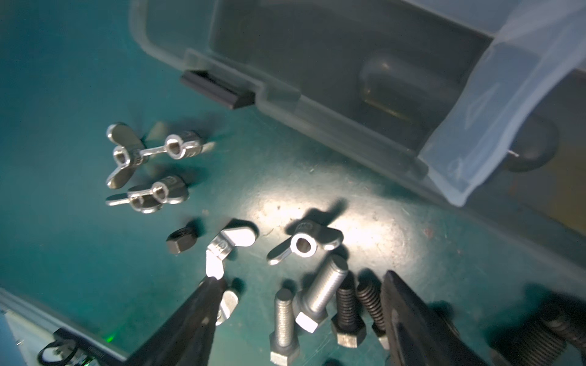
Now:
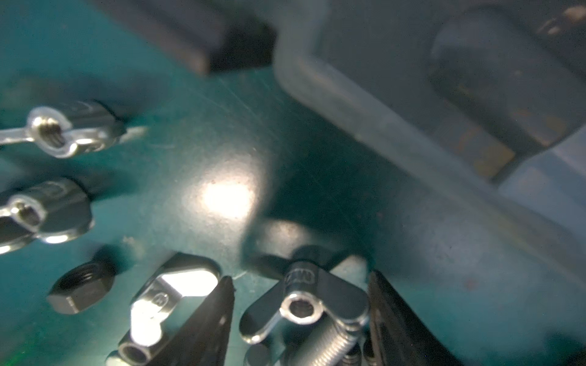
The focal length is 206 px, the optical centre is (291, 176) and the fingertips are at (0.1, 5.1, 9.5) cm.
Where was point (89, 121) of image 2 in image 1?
[190, 139]
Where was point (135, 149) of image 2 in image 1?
[209, 154]
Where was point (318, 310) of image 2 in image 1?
[313, 245]
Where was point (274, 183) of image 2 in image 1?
[283, 167]
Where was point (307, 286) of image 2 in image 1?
[306, 231]
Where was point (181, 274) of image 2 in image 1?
[234, 230]
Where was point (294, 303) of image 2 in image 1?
[298, 242]
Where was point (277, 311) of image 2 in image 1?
[288, 247]
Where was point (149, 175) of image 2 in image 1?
[216, 169]
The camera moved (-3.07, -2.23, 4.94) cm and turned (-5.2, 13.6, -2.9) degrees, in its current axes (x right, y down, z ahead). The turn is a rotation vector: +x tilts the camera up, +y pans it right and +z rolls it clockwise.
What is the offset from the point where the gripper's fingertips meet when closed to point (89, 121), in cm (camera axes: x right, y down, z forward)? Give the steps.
In image 1: (190, 139)
Lens distortion: small
Without the rotation = (190, 139) rotated by (5.2, -13.6, 2.9) degrees = (119, 104)
Shift in x = 119 - 89 = 30 px
Pixels from centre = 119 - 291 = -172 px
Depth = (focal length * move right - pixels from centre * move ahead) / shift = (206 * (-3.07) - (-172) * 4.94) / 30 = (-632.42 - (-849.68)) / 30 = 217.26 / 30 = 7.2 cm
Right of the camera: about -7.1 cm
Down from the camera: about -1.8 cm
From the fingertips = (right, down, depth) - fingertips = (-7.1, -1.8, 7.2) - (0.1, 5.1, 9.5) = (-7.2, -6.9, -2.3) cm
Is that point where the fingertips would close? no
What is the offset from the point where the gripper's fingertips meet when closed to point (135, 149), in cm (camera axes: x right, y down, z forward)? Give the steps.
In image 1: (209, 154)
Lens distortion: small
Without the rotation = (209, 154) rotated by (5.2, -13.6, 2.9) degrees = (145, 124)
Shift in y = 124 - 149 = -25 px
Pixels from centre = 124 - 176 = -52 px
Depth = (focal length * move down - pixels from centre * move ahead) / shift = (206 * (-2.23) - (-52) * 4.94) / (-25) = (-459.38 - (-256.88)) / (-25) = -202.5 / (-25) = 8.1 cm
Right of the camera = (x - centre x) * depth / focal length = (135 - 291) * 8.1 / 206 = -6.1 cm
Down from the camera = (y - centre y) * depth / focal length = (149 - 176) * 8.1 / 206 = -1.1 cm
From the fingertips = (right, down, depth) - fingertips = (-6.1, -1.1, 8.1) - (0.1, 5.1, 9.5) = (-6.2, -6.2, -1.4) cm
Is that point where the fingertips would close? no
